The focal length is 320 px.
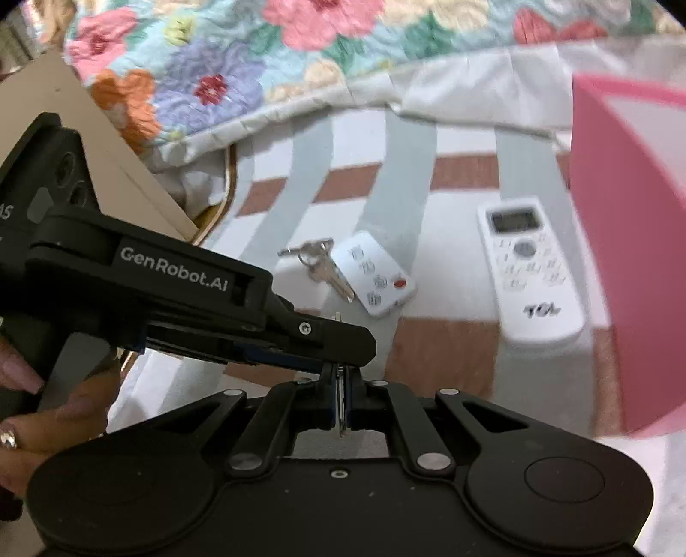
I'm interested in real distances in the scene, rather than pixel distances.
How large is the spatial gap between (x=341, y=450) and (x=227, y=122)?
409 millimetres

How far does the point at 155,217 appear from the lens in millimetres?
385

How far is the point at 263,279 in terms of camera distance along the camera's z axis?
94mm

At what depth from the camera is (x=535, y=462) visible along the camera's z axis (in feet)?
0.163

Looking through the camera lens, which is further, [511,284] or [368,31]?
[368,31]

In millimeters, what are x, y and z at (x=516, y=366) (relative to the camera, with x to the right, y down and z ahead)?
(104, 40, 163)

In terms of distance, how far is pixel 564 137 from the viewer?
238mm

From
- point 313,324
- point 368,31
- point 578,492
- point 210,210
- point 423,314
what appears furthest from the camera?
point 210,210

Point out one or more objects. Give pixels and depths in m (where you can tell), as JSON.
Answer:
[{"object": "beige board", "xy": [106, 140], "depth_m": 0.299}, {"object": "open pink box", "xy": [634, 256]}, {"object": "floral quilt", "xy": [258, 64], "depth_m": 0.325}, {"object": "larger white remote", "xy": [531, 275], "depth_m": 0.175}, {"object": "red button", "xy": [400, 283], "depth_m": 0.228}]

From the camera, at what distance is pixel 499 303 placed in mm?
176

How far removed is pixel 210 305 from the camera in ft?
0.278

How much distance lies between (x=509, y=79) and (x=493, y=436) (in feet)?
1.118

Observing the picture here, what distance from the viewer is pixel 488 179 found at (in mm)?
262

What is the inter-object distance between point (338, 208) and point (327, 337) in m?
0.225

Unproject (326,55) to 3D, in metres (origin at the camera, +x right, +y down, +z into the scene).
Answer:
(-0.015, -0.293, 0.306)

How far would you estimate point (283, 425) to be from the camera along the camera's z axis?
0.237 ft

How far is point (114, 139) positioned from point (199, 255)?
1.302 feet

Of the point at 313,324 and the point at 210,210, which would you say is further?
the point at 210,210
